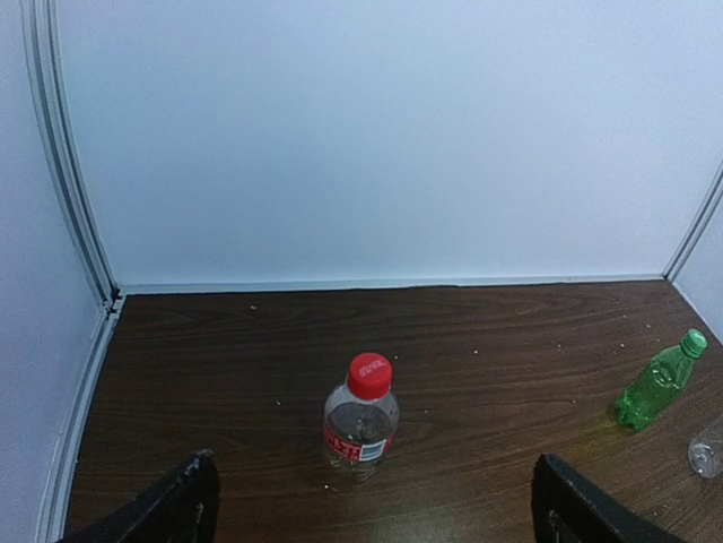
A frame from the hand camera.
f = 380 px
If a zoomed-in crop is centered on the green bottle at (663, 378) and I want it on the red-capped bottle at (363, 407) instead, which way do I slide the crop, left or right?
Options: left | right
left
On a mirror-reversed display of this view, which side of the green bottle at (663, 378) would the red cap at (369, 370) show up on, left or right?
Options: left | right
right
